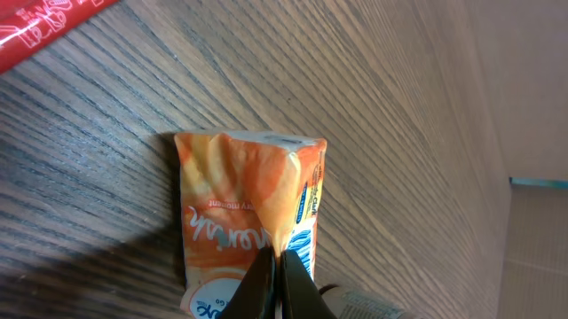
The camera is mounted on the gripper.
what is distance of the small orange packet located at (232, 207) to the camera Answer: 3.9 in.
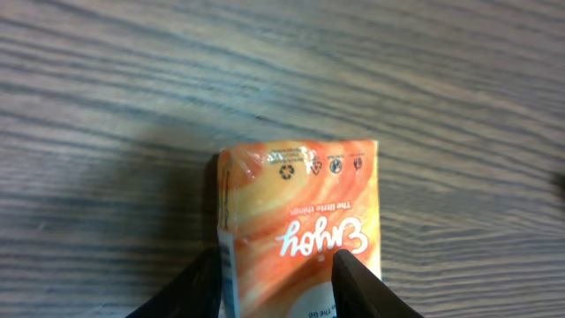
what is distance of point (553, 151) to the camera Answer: 6.6 in.
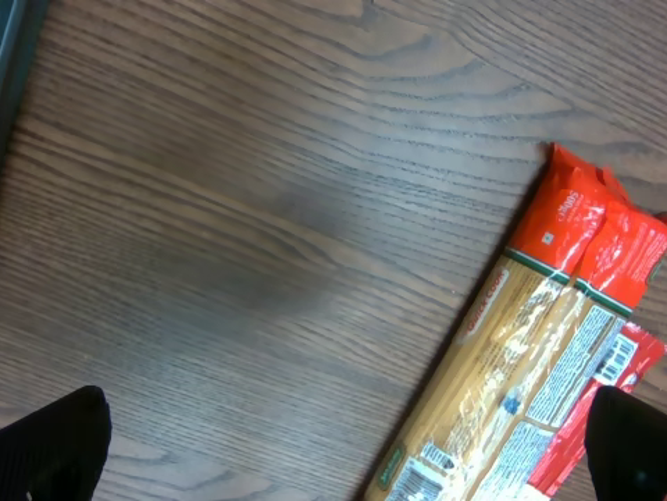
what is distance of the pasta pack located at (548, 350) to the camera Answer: 9.8 in.
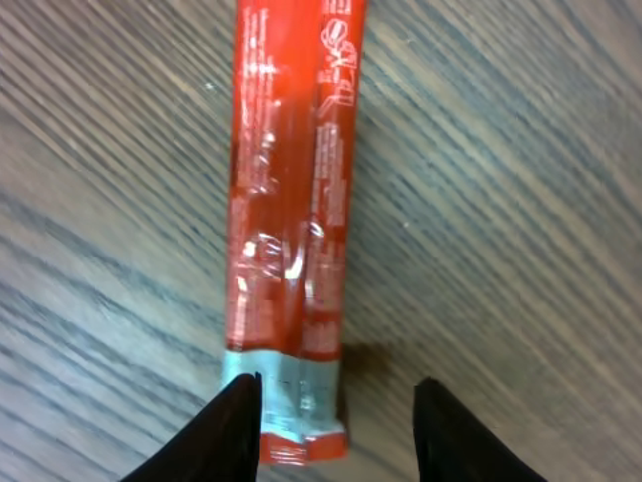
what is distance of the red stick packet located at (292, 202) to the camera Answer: 4.1 in.
